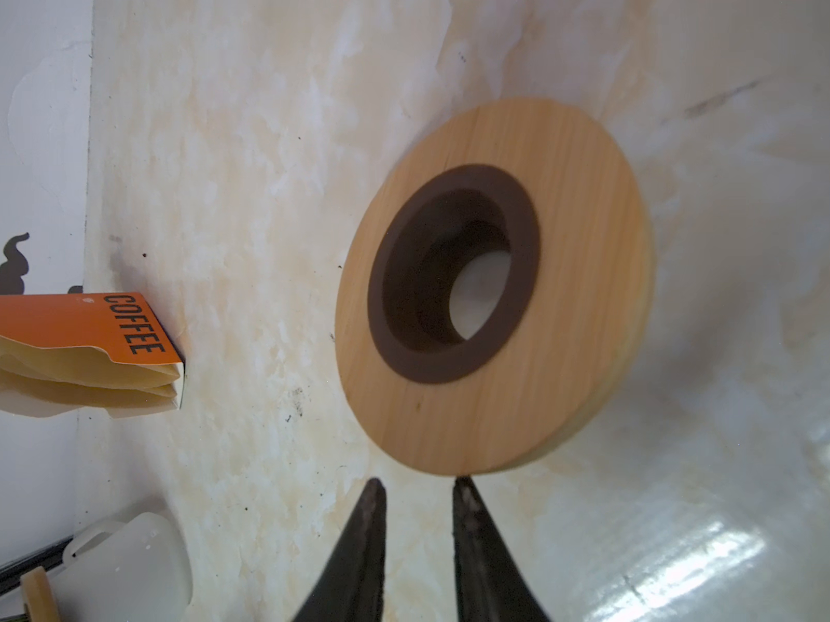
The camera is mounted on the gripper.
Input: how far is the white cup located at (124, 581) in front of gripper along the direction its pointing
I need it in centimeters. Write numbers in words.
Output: ten centimetres
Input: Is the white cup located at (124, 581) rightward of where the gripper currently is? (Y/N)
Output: N
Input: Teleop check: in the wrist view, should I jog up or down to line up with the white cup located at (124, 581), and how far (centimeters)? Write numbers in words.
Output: twenty-five centimetres down
